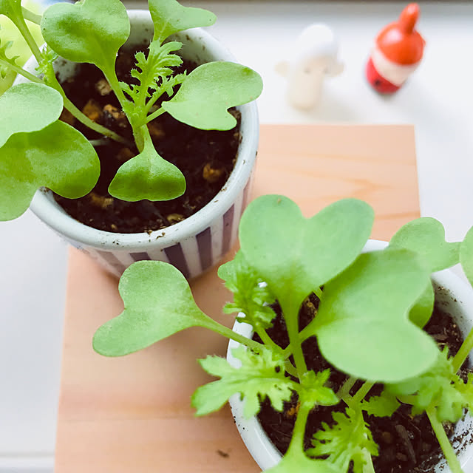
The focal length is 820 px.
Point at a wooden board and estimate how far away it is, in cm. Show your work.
Position in the image: (171, 370)
Opposite edges: (64, 471), (380, 128)
Span in pixels = √((380 − 64)² + (471 − 128)²) = 466 px
Real span ≈ 15.6 cm
Distance = focal length × real span / span in pixels = 820 × 15.6 / 466 = 27.5 cm
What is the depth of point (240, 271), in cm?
19.5
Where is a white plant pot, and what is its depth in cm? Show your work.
Position in the image: (191, 231)
Opposite edges: (120, 273), (207, 34)
Span in pixels = √((207 − 120)² + (273 − 34)²) = 254 px
Real span ≈ 7.3 cm
Distance = focal length × real span / span in pixels = 820 × 7.3 / 254 = 23.6 cm
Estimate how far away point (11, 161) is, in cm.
21.2
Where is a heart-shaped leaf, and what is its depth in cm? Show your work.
Position in the image: (302, 242)
Opposite edges: (243, 253), (370, 230)
Span in pixels = √((370 − 243)² + (253 − 230)²) = 129 px
Real span ≈ 3.0 cm
Distance = focal length × real span / span in pixels = 820 × 3.0 / 129 = 19.1 cm
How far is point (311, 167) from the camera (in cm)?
29.8
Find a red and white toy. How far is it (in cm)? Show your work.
Position in the image: (395, 52)
Opposite edges: (379, 92), (416, 4)
Span in pixels = √((416 − 379)² + (92 − 4)²) = 95 px
Real span ≈ 3.7 cm
Distance = focal length × real span / span in pixels = 820 × 3.7 / 95 = 31.9 cm
